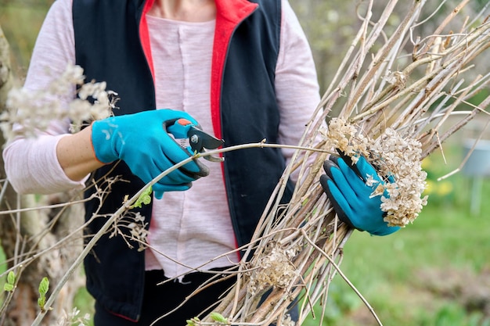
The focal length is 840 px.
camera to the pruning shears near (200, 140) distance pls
roughly 1169 millimeters
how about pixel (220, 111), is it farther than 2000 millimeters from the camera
no
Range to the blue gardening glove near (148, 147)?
roughly 1200 millimeters
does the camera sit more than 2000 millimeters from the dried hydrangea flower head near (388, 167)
no
